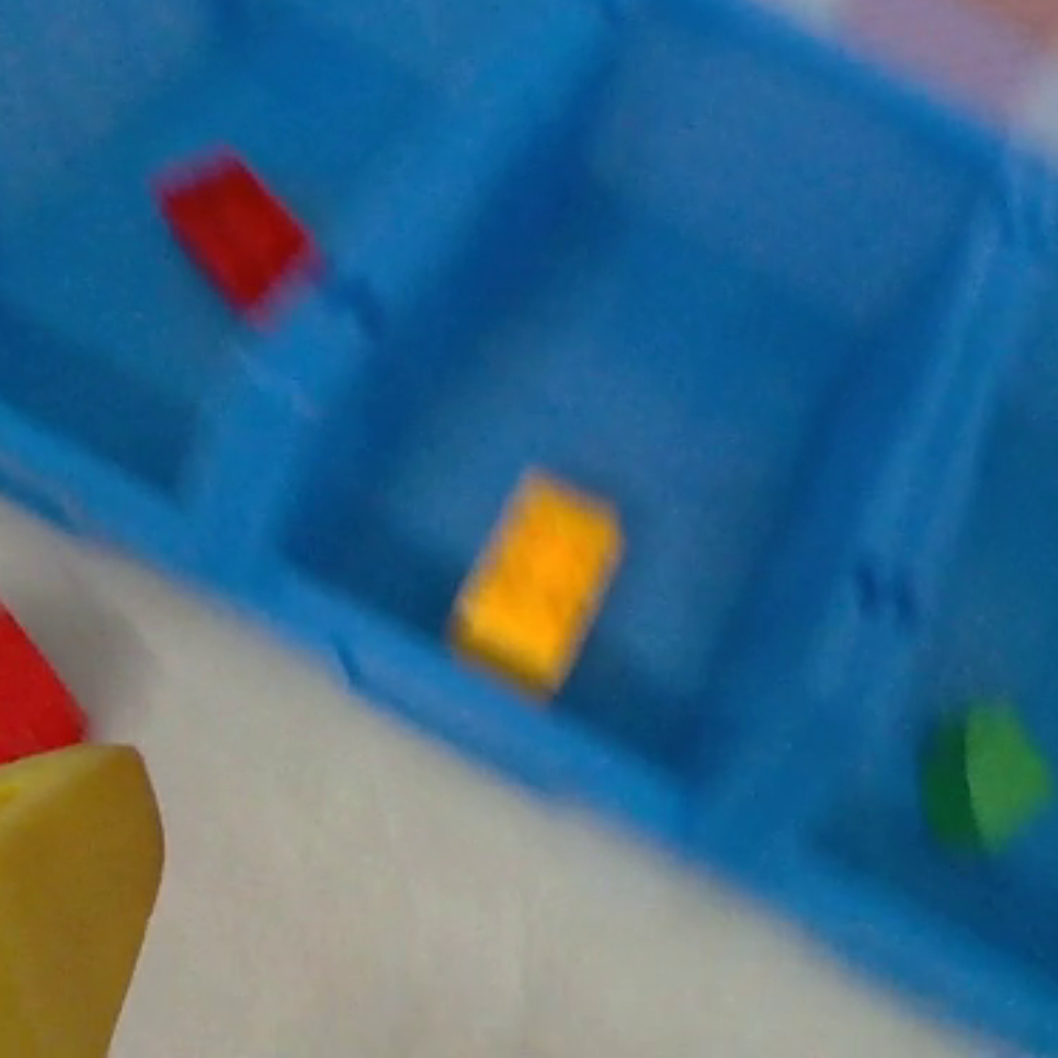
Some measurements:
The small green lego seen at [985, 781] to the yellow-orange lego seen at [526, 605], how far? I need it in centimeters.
Approximately 15.0 cm

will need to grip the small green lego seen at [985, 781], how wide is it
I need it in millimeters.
Approximately 41 mm

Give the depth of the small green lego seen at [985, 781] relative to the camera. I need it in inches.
Approximately 13.3 in

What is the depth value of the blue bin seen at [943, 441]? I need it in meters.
Approximately 0.295 m

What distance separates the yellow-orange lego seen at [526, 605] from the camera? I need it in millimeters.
Approximately 320 mm

